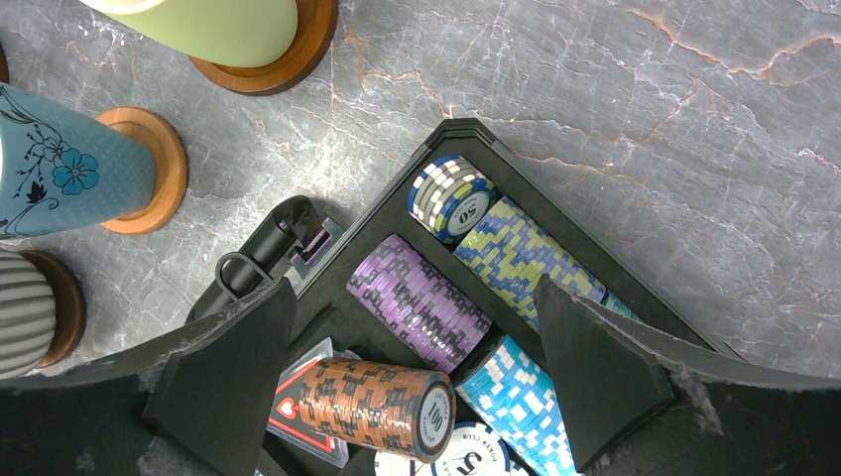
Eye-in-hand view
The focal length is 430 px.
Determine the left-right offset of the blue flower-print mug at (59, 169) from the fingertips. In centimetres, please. left by 18.2 cm
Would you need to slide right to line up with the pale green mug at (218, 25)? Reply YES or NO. NO
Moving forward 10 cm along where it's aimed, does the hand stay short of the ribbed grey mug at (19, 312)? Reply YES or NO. NO
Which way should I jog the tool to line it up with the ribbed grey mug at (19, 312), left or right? left
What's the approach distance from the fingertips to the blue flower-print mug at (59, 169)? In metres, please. 0.083 m
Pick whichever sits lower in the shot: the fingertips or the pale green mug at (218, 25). the fingertips
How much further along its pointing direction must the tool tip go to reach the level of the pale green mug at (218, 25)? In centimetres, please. 13.0 cm
